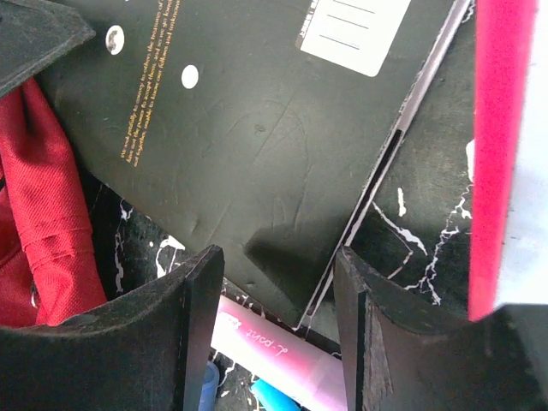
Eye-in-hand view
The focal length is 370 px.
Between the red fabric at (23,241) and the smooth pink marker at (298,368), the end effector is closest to the smooth pink marker.
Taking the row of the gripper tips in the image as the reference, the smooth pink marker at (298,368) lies below it.
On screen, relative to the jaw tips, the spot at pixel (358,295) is lower.
